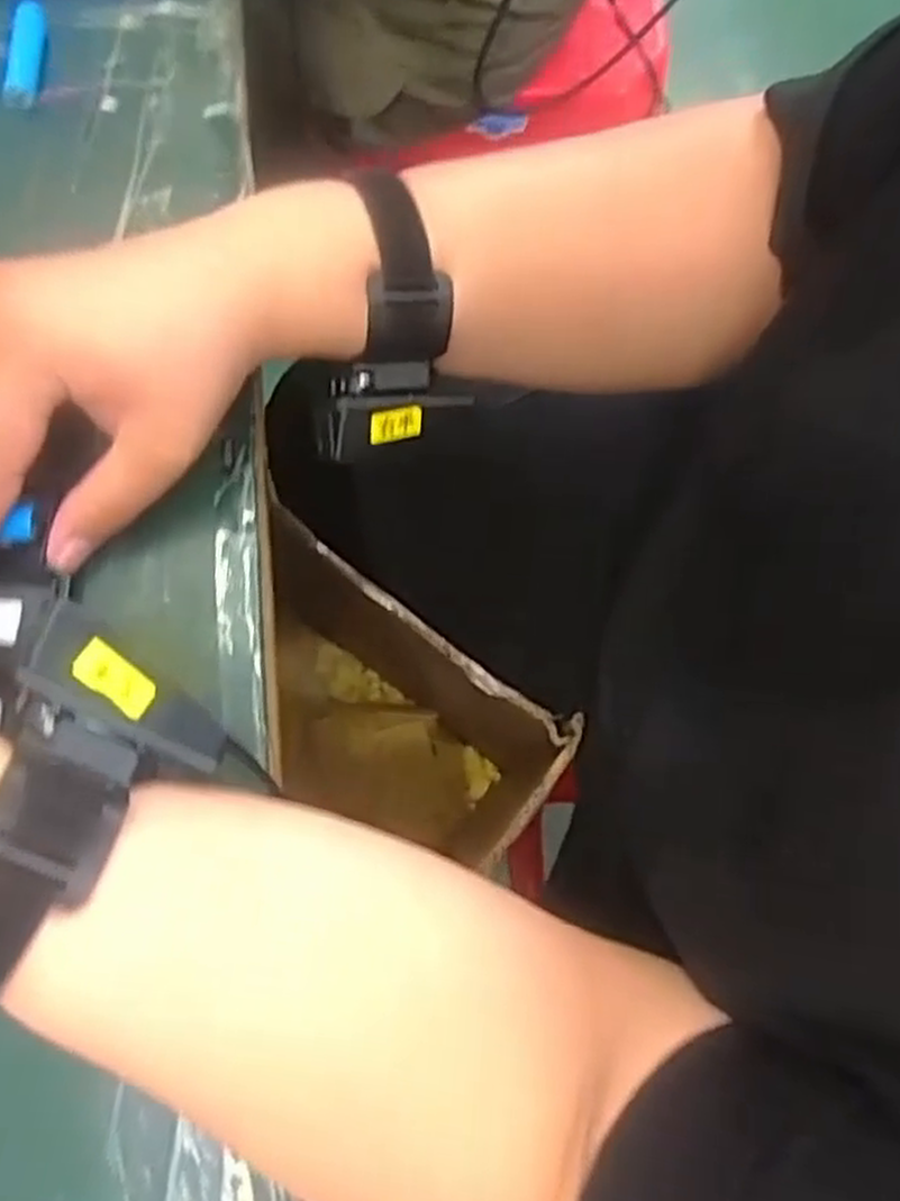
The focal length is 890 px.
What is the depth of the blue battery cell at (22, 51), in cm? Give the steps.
Edge pixels: (33, 0), (18, 103)
Actual size: about 5.1 cm
Apparent size = sqrt((33 - 18)^2 + (103 - 0)^2) = 104 px
Distance from the camera = focal length * actual size / apparent size = 890 * 5.1 / 104 = 43.6 cm
